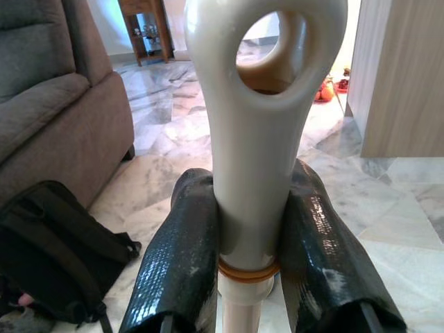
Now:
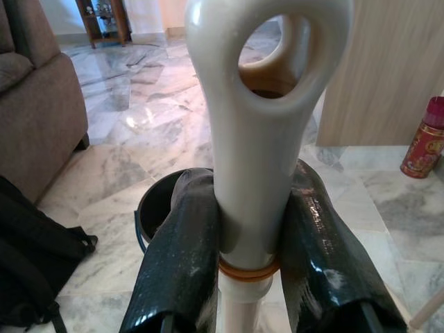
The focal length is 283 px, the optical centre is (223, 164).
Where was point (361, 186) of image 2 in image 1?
[413, 200]
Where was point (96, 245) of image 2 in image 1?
[139, 251]
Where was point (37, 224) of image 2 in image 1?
[88, 228]
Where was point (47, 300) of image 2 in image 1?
[96, 300]
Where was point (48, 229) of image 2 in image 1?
[98, 233]
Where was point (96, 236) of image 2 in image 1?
[139, 243]
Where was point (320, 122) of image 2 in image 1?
[365, 133]
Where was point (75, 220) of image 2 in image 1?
[121, 226]
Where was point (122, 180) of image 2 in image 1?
[165, 189]
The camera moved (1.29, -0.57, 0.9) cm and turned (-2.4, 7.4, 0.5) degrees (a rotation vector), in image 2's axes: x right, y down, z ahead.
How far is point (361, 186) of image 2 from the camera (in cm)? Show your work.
In image 1: (413, 200)
Lens distortion: small
With the camera's turn undone = (413, 200) rotated by (2.4, -7.4, -0.5) degrees = (364, 184)
Parallax in x = 364 - 361 = 3 px, too small to triangulate
Depth by eye ≈ 113.5 cm
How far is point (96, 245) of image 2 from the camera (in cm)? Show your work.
In image 1: (139, 251)
Lens distortion: small
With the camera's turn undone = (139, 251) rotated by (2.4, -7.4, -0.5) degrees = (99, 243)
Parallax in x = 99 - 96 = 3 px, too small to triangulate
Depth by eye ≈ 101.2 cm
